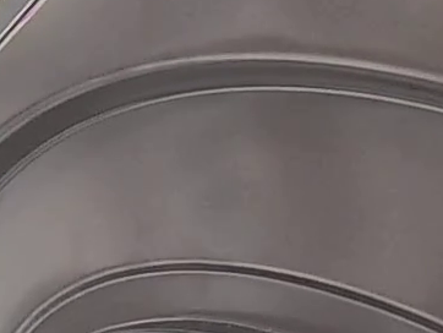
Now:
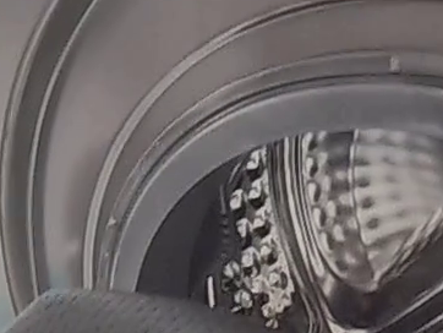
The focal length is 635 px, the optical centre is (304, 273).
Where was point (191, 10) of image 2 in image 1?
[67, 244]
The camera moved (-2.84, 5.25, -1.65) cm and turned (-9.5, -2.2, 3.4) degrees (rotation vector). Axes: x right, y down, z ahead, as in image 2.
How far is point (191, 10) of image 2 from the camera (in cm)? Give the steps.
In image 1: (67, 244)
Lens distortion: too large to triangulate
Depth by eye ≈ 20.2 cm
